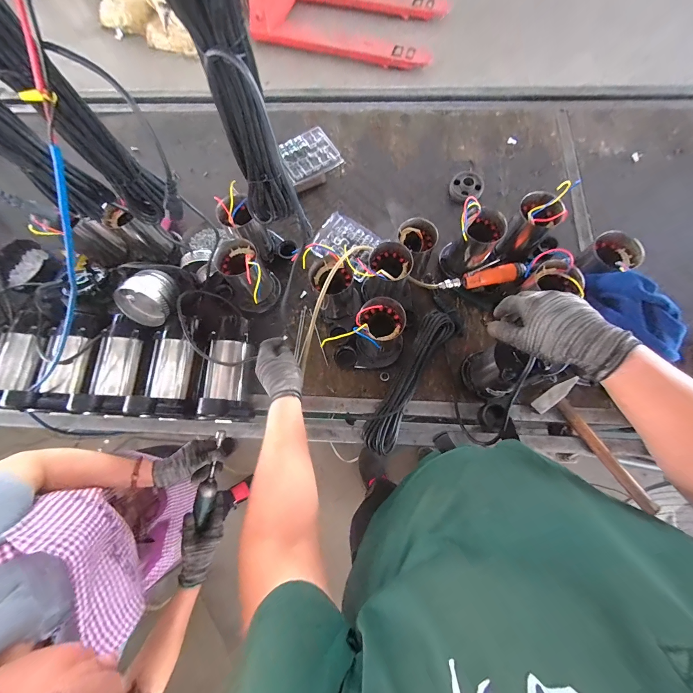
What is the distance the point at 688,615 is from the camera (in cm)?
18.8

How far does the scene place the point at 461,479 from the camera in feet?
1.22

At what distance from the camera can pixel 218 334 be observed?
2.226 ft

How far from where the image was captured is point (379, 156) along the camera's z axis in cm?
92.7

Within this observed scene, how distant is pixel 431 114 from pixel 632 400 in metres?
1.00

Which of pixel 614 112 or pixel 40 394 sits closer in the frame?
pixel 40 394

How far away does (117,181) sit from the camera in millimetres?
437

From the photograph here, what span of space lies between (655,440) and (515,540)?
0.23m

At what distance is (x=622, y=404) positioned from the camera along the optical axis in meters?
0.36

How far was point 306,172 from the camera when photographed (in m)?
0.90

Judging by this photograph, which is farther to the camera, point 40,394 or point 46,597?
point 40,394

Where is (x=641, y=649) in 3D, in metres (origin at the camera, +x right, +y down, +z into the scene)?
(0.170, 0.175, 0.174)

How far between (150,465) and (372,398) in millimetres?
477

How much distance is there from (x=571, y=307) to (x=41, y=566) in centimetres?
77.0

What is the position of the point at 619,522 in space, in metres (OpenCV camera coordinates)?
(0.256, 0.165, 0.283)

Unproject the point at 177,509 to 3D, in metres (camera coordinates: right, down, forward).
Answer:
(-0.476, 0.459, 0.847)

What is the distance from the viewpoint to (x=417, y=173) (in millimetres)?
915

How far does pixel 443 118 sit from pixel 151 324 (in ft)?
3.42

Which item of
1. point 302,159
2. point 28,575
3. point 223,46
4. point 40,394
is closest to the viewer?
point 223,46

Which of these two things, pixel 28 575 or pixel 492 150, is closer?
pixel 28 575

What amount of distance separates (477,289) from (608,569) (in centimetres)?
61.0

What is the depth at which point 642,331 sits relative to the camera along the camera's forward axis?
1.779ft

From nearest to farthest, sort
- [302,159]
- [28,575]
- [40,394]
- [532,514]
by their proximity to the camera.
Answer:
[532,514] → [28,575] → [40,394] → [302,159]
